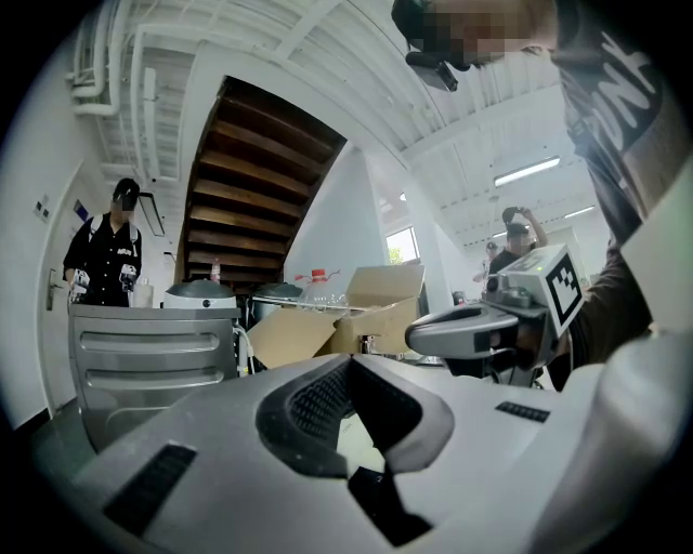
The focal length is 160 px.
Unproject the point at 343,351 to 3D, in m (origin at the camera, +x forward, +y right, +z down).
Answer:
(0.537, -0.016, 0.261)

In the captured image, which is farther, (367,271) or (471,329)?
(367,271)

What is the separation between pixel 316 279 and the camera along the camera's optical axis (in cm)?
75.0

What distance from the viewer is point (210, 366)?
1.132 ft

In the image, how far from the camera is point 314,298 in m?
0.693

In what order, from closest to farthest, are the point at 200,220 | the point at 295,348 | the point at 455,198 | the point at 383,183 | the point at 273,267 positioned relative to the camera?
the point at 295,348 < the point at 200,220 < the point at 383,183 < the point at 273,267 < the point at 455,198

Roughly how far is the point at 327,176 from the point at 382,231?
112.0cm

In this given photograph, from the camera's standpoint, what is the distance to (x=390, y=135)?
1.542m

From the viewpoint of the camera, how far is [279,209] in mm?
1721

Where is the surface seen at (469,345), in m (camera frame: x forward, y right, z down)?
(0.131, 0.118, 0.068)

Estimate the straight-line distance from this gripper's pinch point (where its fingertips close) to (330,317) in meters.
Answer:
0.447

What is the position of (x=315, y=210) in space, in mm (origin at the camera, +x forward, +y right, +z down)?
(1925, -406, -816)

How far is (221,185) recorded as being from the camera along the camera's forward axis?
4.137ft

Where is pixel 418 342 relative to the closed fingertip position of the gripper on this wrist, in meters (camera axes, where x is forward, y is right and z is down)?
(0.051, 0.067, 0.018)

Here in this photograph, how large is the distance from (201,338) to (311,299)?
1.413ft

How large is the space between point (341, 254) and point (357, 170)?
89.6 cm

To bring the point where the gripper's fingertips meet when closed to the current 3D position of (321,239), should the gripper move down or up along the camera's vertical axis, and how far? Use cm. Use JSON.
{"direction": "up", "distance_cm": 46.9}

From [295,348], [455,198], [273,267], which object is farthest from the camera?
[455,198]

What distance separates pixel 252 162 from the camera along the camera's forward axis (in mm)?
1304

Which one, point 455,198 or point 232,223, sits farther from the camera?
point 455,198

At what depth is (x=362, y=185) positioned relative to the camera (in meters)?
1.454

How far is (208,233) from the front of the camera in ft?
4.956

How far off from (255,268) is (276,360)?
7.207 ft

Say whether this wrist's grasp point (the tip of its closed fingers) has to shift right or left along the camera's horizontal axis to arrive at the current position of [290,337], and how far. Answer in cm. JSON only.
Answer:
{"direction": "left", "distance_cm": 20.5}

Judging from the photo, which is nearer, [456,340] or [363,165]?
[456,340]

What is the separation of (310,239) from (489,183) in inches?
132.97

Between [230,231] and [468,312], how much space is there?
2.259 metres
